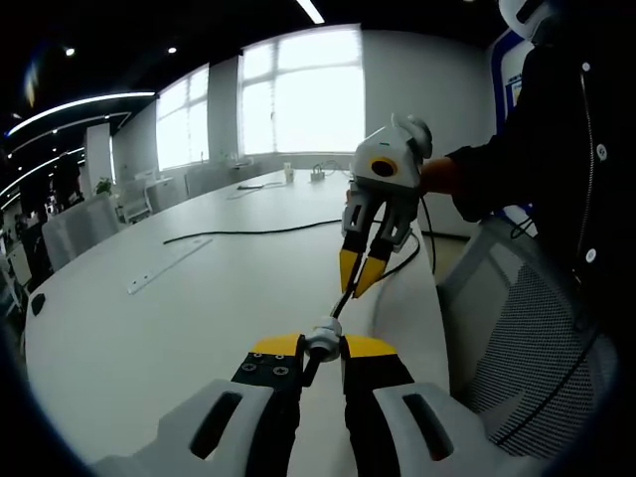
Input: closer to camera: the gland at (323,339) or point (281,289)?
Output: The gland at (323,339).
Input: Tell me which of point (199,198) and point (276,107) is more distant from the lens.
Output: Point (276,107).
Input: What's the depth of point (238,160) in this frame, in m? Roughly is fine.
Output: 2.6 m.
